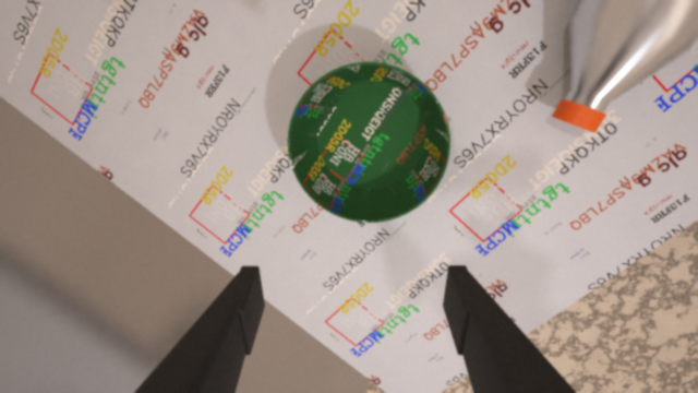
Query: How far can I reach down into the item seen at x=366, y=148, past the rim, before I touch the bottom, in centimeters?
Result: 4.2
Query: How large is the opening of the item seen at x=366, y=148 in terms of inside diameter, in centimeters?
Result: 11.6
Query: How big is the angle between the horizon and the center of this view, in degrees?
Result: 69
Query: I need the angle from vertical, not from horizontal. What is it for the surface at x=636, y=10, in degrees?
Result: 60
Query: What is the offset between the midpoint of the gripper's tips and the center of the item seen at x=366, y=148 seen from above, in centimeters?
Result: 1.3
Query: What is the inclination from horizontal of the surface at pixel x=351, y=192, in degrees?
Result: 61
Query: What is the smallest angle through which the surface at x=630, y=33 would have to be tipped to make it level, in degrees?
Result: 37
